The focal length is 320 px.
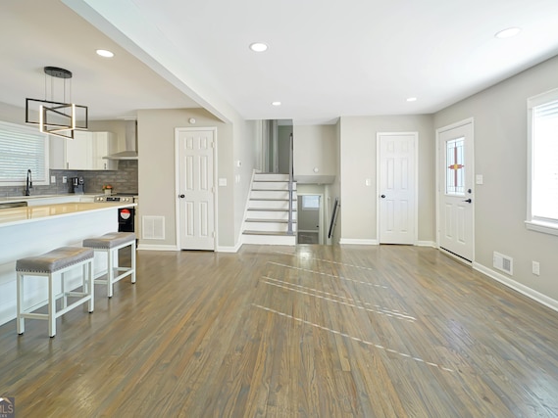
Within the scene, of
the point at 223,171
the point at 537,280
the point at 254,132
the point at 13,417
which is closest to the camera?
the point at 13,417

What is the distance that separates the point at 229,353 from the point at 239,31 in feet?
8.12

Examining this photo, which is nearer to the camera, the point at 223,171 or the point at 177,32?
the point at 177,32

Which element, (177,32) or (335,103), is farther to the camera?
(335,103)

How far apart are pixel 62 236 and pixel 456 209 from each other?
5252 millimetres

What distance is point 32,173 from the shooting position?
5496 mm

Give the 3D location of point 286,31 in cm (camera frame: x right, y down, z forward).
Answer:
(6, -145, 260)

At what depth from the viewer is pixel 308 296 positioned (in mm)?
3303

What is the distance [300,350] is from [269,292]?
1.23 metres

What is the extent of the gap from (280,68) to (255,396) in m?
3.06

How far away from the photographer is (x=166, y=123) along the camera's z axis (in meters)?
5.31

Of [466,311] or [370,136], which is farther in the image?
[370,136]

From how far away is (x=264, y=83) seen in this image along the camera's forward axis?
396 centimetres

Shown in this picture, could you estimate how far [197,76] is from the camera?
354 cm

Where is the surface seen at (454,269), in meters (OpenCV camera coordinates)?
(2.33, 0.81, 4.35)

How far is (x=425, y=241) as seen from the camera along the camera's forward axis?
5.84 m

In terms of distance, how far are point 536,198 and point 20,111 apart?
740cm

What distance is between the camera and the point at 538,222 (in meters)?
3.29

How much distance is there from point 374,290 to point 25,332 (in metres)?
3.20

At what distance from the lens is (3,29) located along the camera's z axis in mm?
2526

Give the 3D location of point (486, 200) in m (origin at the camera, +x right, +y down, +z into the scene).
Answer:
(2.65, -0.11, 4.20)

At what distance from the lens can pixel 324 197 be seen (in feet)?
28.6

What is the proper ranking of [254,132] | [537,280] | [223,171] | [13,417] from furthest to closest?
[254,132]
[223,171]
[537,280]
[13,417]
